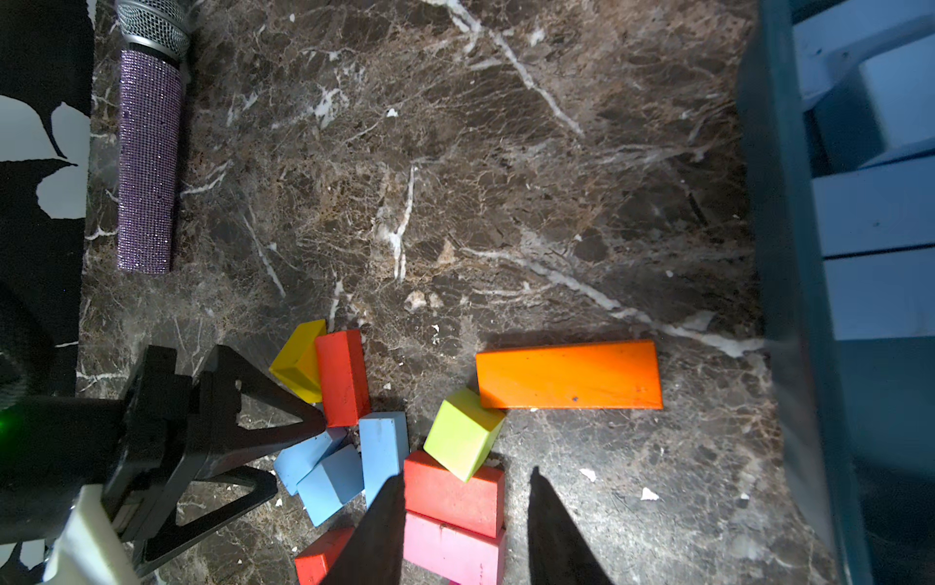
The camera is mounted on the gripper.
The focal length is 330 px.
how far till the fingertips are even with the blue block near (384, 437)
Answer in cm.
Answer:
8.7
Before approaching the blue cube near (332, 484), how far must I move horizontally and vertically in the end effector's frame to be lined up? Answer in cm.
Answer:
8.4 to the left, 10.2 down
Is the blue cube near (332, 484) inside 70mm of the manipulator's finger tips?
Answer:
no
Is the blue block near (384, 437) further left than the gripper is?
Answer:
yes
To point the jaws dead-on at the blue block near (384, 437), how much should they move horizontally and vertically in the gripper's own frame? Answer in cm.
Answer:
5.1 to the left, 7.7 down
